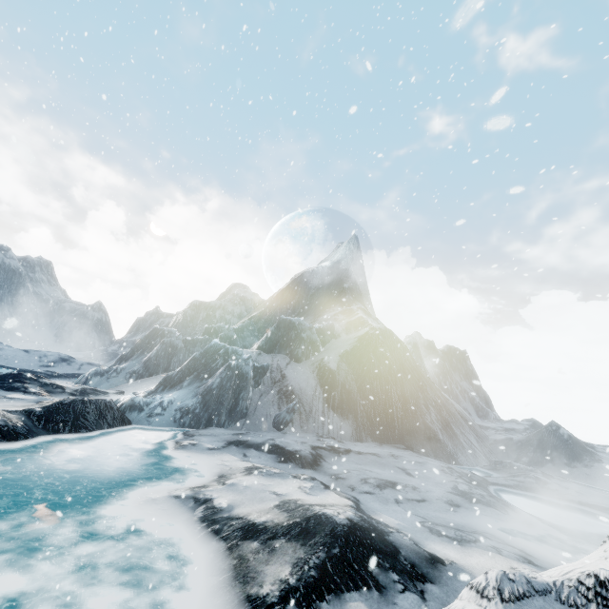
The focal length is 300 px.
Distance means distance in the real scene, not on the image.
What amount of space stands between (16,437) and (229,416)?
37.1ft

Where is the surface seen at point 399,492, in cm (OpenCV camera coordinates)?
(358, 710, 1150)

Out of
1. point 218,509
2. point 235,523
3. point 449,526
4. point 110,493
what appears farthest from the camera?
point 449,526

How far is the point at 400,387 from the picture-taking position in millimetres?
25625

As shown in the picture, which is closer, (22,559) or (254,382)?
(22,559)

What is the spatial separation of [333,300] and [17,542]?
134 feet

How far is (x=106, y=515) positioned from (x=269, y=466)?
20.8 ft

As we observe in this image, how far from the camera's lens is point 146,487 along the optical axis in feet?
29.2

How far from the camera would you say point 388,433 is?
74.1 feet

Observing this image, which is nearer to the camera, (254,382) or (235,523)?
(235,523)

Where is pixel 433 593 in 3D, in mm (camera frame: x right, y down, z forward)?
(2331, 5220, 5504)

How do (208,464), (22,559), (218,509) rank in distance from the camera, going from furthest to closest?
(208,464) > (218,509) > (22,559)

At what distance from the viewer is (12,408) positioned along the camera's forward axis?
1298cm

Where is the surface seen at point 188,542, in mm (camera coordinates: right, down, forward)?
(-2440, 5030, 6426)

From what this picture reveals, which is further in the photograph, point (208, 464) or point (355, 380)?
point (355, 380)

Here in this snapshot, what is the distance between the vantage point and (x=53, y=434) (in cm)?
1237

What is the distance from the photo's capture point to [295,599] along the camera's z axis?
4832mm

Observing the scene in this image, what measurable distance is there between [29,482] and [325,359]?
21.8 m

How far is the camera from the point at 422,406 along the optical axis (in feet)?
82.1

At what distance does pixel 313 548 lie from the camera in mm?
5949

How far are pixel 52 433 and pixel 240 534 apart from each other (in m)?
10.6

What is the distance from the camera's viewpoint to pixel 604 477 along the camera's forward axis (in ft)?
73.5

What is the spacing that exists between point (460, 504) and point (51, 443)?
52.2ft
